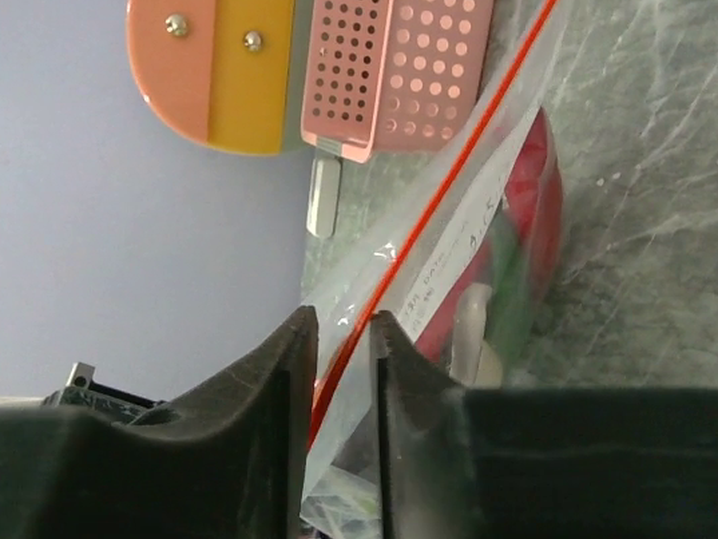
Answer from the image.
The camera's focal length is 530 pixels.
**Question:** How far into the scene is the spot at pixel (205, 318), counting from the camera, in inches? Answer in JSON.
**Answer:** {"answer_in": 33.8}

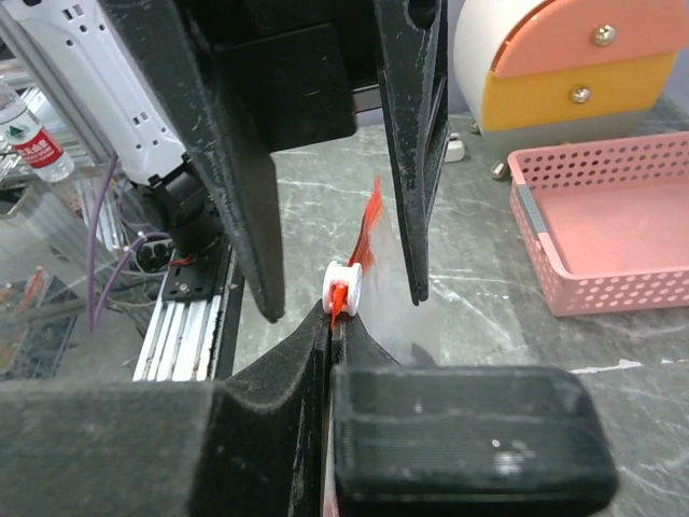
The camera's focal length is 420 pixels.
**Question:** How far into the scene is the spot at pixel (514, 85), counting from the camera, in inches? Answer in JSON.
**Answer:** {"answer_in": 19.6}

